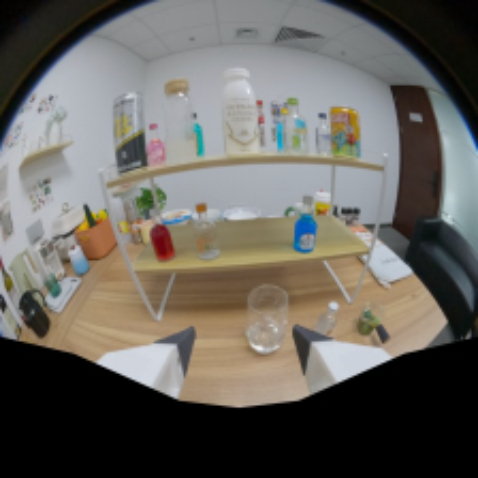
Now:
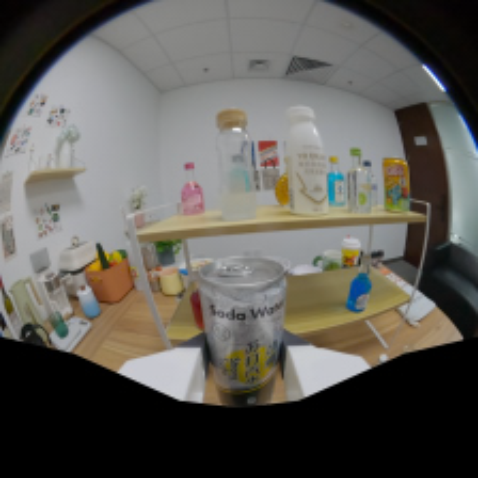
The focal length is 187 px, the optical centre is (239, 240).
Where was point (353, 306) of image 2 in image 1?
[297, 245]
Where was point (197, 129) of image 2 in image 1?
hidden
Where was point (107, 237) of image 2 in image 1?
[96, 201]
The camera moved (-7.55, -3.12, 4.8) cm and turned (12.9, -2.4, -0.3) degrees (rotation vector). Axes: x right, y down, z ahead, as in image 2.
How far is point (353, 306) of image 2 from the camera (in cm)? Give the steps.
Same point in image 1: (297, 245)
Lens distortion: too large to triangulate
Estimated depth ≈ 26.0 cm
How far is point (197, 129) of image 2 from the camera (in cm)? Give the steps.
Same point in image 1: hidden, so can't triangulate
Estimated depth ≈ 179.0 cm
